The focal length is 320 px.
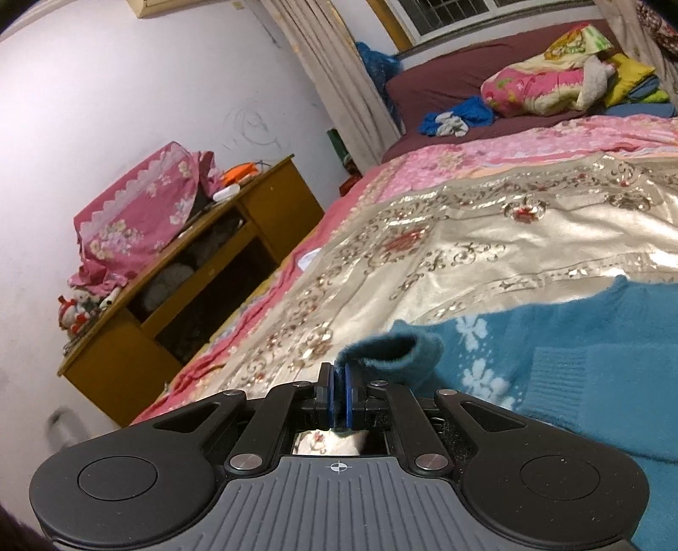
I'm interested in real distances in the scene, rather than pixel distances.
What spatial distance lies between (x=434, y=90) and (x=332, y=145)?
891 mm

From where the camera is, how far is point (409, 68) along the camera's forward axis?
1732 mm

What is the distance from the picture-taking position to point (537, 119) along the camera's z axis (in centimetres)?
105.0

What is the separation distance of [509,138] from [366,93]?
4.431 feet

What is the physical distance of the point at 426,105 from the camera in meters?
1.74

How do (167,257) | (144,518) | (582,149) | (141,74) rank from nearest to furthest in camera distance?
(144,518) < (582,149) < (167,257) < (141,74)

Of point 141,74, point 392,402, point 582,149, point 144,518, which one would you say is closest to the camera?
point 144,518

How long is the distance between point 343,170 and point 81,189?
1.82m

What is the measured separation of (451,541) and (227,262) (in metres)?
1.25

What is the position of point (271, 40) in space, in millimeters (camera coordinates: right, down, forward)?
(-504, -1897, 1766)

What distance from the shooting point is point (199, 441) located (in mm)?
61

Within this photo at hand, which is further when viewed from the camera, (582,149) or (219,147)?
(219,147)

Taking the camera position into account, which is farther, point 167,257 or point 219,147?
point 219,147

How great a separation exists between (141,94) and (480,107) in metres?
1.85

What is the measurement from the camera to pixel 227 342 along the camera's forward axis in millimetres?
731

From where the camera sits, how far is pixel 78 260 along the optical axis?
43.70 inches

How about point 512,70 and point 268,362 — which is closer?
point 268,362

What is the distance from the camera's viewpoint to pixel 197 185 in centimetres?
138.0

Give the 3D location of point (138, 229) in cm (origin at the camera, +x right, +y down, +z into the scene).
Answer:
(-92.6, -30.0, 123.3)

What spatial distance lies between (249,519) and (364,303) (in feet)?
1.70

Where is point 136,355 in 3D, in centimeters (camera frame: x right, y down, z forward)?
(-74.8, 22.4, 98.4)

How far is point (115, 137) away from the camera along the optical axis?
1189mm

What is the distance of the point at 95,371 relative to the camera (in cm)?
88.5
